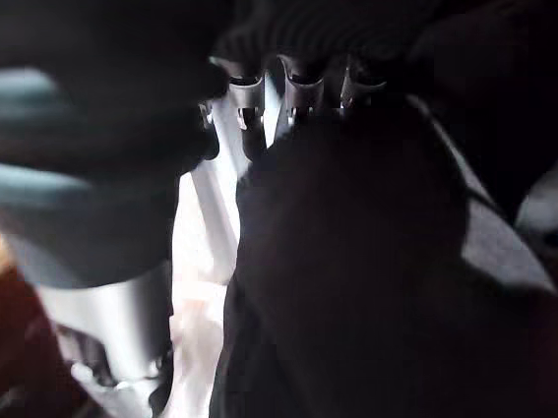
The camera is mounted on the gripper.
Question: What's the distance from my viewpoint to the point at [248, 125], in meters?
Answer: About 0.139 meters.

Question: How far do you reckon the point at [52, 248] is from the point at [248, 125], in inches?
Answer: roughly 3.8 inches

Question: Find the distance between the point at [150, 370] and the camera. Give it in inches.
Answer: Estimated at 3.2 inches.

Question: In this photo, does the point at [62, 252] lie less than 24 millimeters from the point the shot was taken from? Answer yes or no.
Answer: No.

